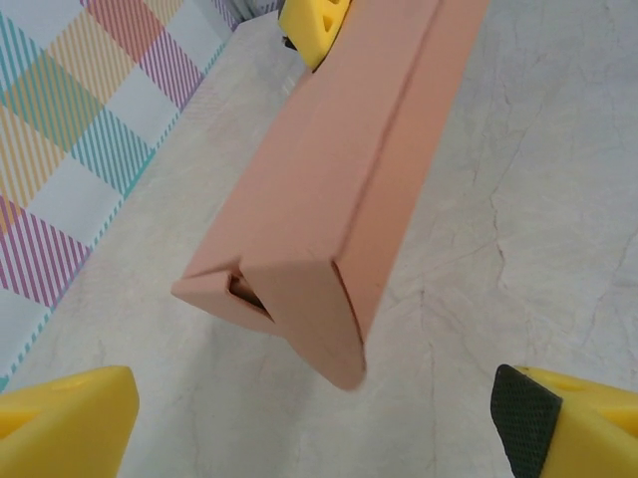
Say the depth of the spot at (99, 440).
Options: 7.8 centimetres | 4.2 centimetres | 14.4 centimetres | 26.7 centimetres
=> 7.8 centimetres
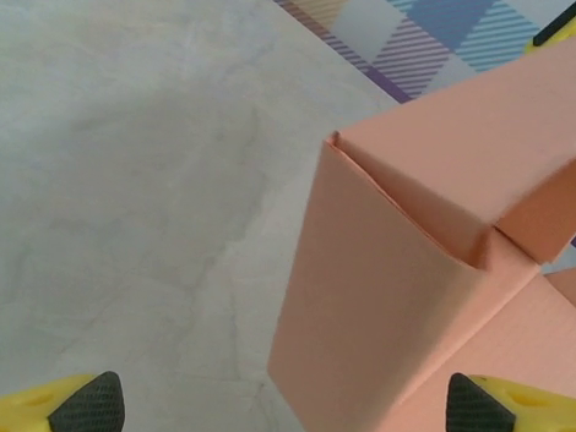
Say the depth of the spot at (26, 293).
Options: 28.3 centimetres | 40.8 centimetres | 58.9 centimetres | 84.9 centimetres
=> 28.3 centimetres
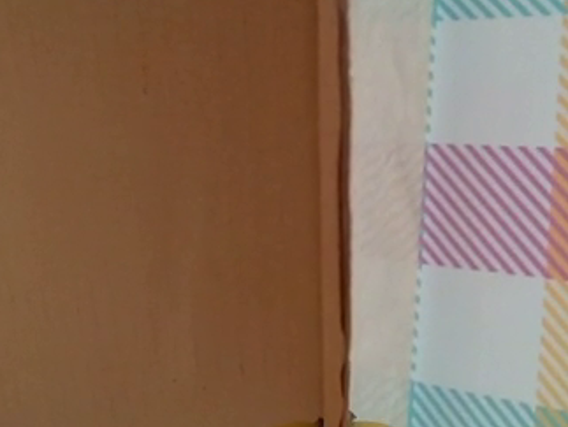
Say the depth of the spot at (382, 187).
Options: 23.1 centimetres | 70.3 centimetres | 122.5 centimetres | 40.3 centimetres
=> 40.3 centimetres
